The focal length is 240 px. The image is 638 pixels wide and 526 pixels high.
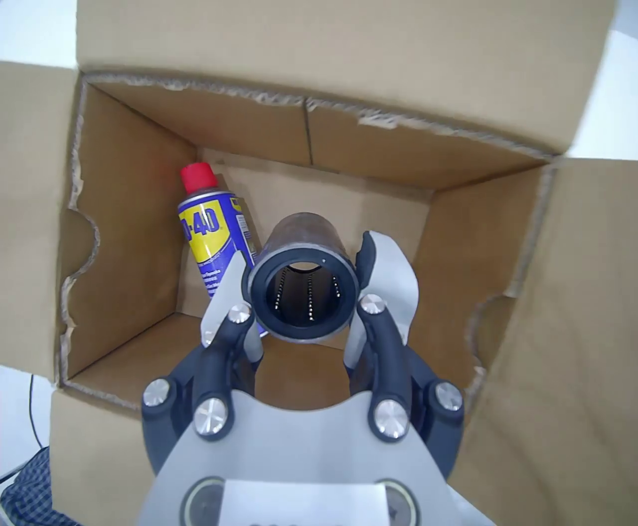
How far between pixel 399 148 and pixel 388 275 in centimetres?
12.1

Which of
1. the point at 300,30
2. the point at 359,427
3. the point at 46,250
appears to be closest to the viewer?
the point at 359,427

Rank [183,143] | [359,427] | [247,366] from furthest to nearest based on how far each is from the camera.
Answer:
[183,143] > [247,366] > [359,427]

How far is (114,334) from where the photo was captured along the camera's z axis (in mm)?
216

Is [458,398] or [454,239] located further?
[454,239]

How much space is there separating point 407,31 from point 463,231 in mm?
156

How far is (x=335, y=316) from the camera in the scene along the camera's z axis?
10.3 centimetres

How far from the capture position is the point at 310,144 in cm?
20.5

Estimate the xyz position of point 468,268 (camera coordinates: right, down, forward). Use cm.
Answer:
(12.8, 1.2, 18.7)

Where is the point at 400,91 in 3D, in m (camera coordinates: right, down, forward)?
(0.048, -0.086, 0.121)

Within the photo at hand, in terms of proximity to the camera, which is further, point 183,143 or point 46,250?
point 183,143

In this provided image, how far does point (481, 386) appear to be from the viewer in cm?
15.0

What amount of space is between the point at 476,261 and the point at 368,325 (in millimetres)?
148

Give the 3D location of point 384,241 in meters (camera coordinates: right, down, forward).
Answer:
(0.034, -0.006, 0.108)

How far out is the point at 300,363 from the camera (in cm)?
26.8

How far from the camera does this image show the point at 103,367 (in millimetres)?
194

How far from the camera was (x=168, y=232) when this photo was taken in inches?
10.52

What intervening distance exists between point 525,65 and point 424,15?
0.059 m

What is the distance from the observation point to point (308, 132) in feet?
0.586

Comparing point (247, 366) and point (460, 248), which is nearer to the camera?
point (247, 366)

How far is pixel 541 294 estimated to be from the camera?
0.429 feet

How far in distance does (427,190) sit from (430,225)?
4.4 centimetres

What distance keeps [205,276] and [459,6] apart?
0.270 m
